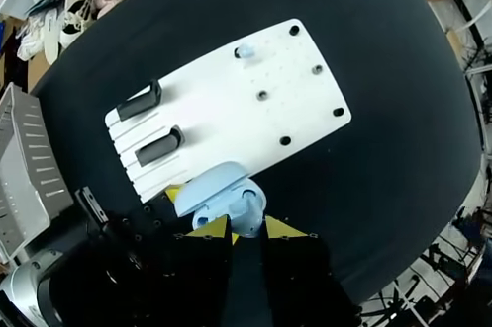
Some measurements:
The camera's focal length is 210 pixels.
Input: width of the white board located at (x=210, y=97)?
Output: ~158 mm.
